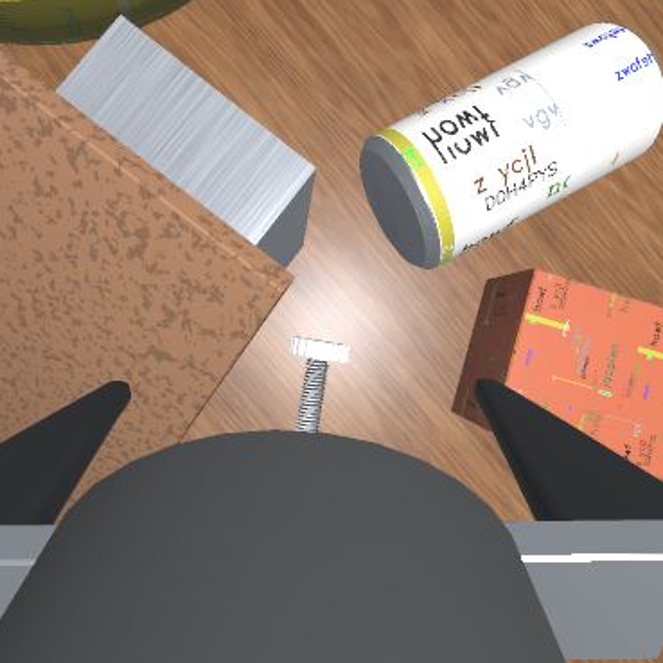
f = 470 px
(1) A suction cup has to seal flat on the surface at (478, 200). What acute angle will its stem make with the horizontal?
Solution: around 60°
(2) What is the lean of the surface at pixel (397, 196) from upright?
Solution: around 1°
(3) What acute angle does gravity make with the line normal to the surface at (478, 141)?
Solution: around 7°
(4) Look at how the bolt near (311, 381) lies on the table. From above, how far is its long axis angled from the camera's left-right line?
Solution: around 81°
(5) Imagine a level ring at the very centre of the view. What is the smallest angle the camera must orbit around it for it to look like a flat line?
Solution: around 85°
